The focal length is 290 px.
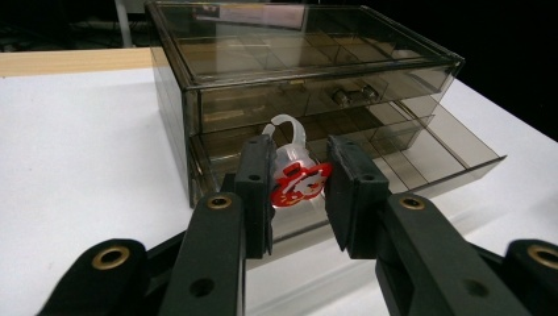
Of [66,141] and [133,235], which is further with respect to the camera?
[66,141]

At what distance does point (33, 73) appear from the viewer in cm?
31.8

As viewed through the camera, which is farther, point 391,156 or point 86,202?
point 391,156

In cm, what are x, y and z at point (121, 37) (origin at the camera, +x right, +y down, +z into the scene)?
(-82.9, -63.5, 149.2)

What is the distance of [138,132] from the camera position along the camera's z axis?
264 mm

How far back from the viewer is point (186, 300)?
0.152 ft

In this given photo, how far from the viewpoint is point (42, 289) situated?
163 millimetres

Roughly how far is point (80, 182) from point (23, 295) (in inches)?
3.23

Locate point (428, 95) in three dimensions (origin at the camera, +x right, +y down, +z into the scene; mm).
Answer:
(130, -55, 247)

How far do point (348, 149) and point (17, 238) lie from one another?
0.700 feet

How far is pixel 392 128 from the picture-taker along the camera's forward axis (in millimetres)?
251

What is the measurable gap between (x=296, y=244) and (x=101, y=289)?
118mm

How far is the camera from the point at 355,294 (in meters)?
0.190

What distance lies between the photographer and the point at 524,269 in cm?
5.7

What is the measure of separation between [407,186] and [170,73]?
0.221 m

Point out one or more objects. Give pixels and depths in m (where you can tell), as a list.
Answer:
- small ring [294,173]
- smoky drawer box [309,86]: 0.182 m

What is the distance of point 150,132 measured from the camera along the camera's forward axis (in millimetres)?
266

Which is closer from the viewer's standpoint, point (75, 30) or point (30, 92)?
point (30, 92)
